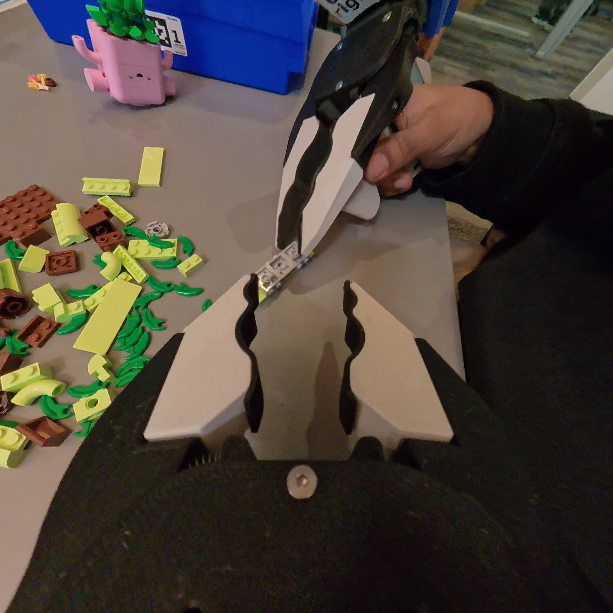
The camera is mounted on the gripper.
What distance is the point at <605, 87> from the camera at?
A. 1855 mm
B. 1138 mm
A
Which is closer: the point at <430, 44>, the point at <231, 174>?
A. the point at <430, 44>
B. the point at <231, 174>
B
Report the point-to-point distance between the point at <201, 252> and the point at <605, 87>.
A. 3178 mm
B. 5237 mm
A
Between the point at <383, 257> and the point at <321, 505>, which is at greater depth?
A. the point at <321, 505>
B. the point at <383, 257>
B
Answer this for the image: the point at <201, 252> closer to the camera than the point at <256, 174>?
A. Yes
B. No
A
